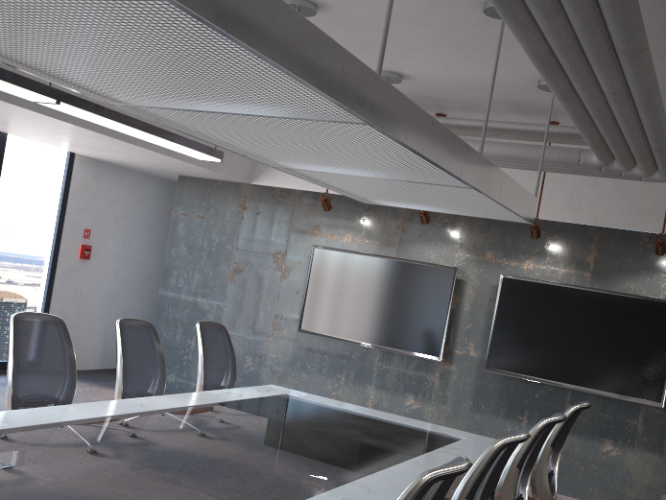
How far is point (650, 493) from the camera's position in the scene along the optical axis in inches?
303

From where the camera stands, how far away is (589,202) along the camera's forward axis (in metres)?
8.18

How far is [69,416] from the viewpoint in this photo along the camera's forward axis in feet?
13.8

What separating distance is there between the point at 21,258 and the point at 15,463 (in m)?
6.39

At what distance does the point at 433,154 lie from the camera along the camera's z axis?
4135 mm

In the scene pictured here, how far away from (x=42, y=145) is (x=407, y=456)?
6.22 meters

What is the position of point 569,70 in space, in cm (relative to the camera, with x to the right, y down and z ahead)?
(110, -83, 406)

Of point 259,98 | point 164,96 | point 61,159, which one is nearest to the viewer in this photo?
point 259,98

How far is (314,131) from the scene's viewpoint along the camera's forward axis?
156 inches

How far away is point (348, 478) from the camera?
13.0 ft

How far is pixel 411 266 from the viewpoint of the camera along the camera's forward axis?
870 centimetres

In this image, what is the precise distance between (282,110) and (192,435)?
177 cm

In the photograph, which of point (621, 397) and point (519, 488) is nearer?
point (519, 488)

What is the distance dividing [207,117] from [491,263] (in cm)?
500

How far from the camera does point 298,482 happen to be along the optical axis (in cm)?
373

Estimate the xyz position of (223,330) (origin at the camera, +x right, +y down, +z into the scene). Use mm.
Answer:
(-852, 625, 6548)

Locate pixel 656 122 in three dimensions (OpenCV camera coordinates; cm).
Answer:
(179, -70, 484)

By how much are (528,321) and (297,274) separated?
258 centimetres

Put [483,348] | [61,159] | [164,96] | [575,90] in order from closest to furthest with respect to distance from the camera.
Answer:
[164,96], [575,90], [483,348], [61,159]

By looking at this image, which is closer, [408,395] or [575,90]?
[575,90]

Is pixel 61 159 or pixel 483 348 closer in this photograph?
pixel 483 348

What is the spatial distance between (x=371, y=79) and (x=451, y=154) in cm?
115

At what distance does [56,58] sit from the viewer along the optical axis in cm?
322
